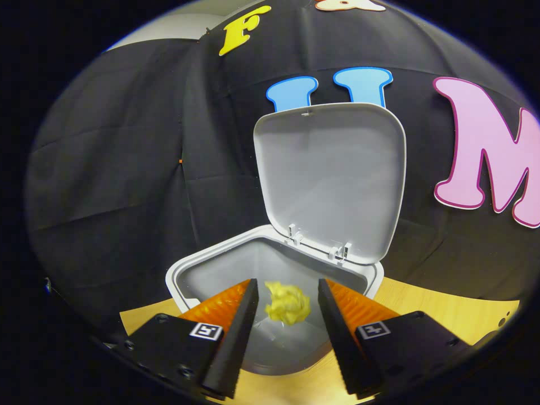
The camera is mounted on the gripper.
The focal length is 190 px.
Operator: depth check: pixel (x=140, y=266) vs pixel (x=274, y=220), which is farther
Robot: pixel (x=140, y=266)
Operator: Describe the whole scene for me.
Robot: A gripper with two black and orange fingers is reaching over an open grey and white bin on a light wooden surface, with a crumpled yellow item between the fingers. The bin's hinged lid is standing up. Behind it is a black cloth backdrop with large colourful letters on it.
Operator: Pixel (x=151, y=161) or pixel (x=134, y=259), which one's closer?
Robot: pixel (x=151, y=161)
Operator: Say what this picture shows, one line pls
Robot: A fisheye view of a two-fingered gripper over an open bin, with a crumpled yellow item between its fingers and a black backdrop with colourful letters behind.
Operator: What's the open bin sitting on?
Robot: A light wooden surface
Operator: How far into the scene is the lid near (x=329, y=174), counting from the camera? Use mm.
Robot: 178
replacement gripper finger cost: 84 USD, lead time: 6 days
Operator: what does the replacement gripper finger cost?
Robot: The replacement gripper finger costs 84 USD.
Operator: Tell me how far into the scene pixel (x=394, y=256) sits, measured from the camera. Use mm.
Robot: 363
